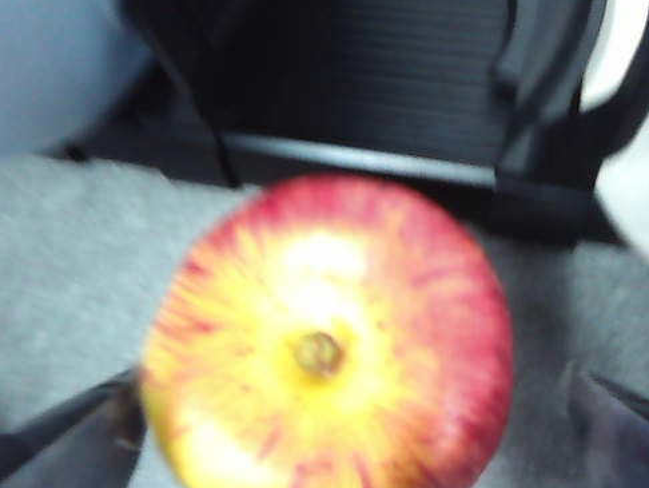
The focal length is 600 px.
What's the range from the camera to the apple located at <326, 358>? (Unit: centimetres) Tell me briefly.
I'd say 9.8 cm.
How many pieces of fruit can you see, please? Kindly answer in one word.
One
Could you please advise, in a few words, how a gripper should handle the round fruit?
Grip gently around its sides.
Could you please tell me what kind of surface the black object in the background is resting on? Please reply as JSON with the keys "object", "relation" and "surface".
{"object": "black object", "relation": "on", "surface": "grey speckled surface"}
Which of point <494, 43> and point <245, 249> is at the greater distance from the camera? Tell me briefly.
point <494, 43>
